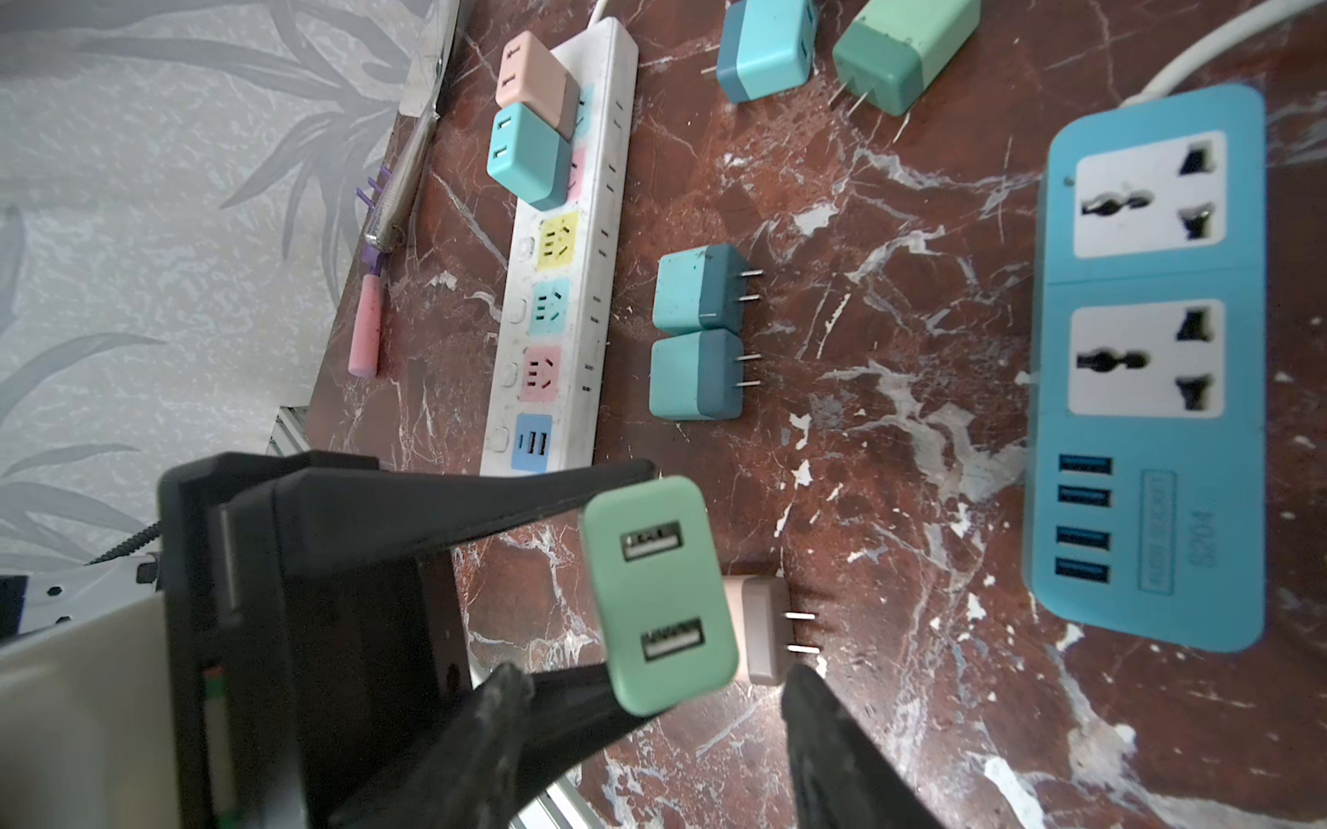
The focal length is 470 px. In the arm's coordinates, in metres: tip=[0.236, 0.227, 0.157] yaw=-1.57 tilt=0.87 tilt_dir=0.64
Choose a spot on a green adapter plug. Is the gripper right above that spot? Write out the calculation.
Green adapter plug: at (656, 579)
Spot straight below the gripper: (650, 684)
Gap right in the picture ≈ 0.005 m
Gap up in the picture ≈ 0.020 m
Picture right, in the arm's axes = (cos(yaw), sin(yaw)) = (cos(-1.57), sin(-1.57)) = (0.001, -1.000)
Picture up, in the arm's axes = (-sin(yaw), cos(yaw)) = (1.000, 0.001)
Move = gap right * picture right + gap up * picture up = 0.005 * (0.001, -1.000) + 0.020 * (1.000, 0.001) = (0.020, -0.005) m
Goal = tip + move = (0.236, 0.227) + (0.020, -0.005) = (0.256, 0.222) m
Length of the move = sqrt(0.020^2 + (-0.005)^2) = 0.021 m
Lined up (within 0.02 m)? 0.021 >= 0.02, so no
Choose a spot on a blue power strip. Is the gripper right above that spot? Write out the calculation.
Blue power strip: at (1144, 554)
Spot straight below the gripper: (650, 684)
Gap right in the picture ≈ 0.097 m
Gap up in the picture ≈ 0.023 m
Picture right, in the arm's axes = (cos(yaw), sin(yaw)) = (cos(-1.57), sin(-1.57)) = (0.001, -1.000)
Picture up, in the arm's axes = (-sin(yaw), cos(yaw)) = (1.000, 0.001)
Move = gap right * picture right + gap up * picture up = 0.097 * (0.001, -1.000) + 0.023 * (1.000, 0.001) = (0.023, -0.097) m
Goal = tip + move = (0.236, 0.227) + (0.023, -0.097) = (0.259, 0.130) m
Length of the move = sqrt(0.023^2 + (-0.097)^2) = 0.100 m
Lined up (within 0.02 m)? 0.100 >= 0.02, so no
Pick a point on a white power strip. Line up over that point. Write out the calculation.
White power strip: at (564, 240)
Spot straight below the gripper: (650, 684)
Gap right in the picture ≈ -0.151 m
Gap up in the picture ≈ 0.199 m
Picture right, in the arm's axes = (cos(yaw), sin(yaw)) = (cos(-1.57), sin(-1.57)) = (0.001, -1.000)
Picture up, in the arm's axes = (-sin(yaw), cos(yaw)) = (1.000, 0.001)
Move = gap right * picture right + gap up * picture up = -0.151 * (0.001, -1.000) + 0.199 * (1.000, 0.001) = (0.199, 0.151) m
Goal = tip + move = (0.236, 0.227) + (0.199, 0.151) = (0.435, 0.378) m
Length of the move = sqrt(0.199^2 + 0.151^2) = 0.250 m
Lined up before moving (within 0.02 m)? 0.250 >= 0.02, so no
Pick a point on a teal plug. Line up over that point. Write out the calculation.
Teal plug: at (527, 148)
Spot straight below the gripper: (650, 684)
Gap right in the picture ≈ -0.147 m
Gap up in the picture ≈ 0.236 m
Picture right, in the arm's axes = (cos(yaw), sin(yaw)) = (cos(-1.57), sin(-1.57)) = (0.001, -1.000)
Picture up, in the arm's axes = (-sin(yaw), cos(yaw)) = (1.000, 0.001)
Move = gap right * picture right + gap up * picture up = -0.147 * (0.001, -1.000) + 0.236 * (1.000, 0.001) = (0.236, 0.147) m
Goal = tip + move = (0.236, 0.227) + (0.236, 0.147) = (0.472, 0.374) m
Length of the move = sqrt(0.236^2 + 0.147^2) = 0.278 m
Lined up before moving (within 0.02 m)? 0.278 >= 0.02, so no
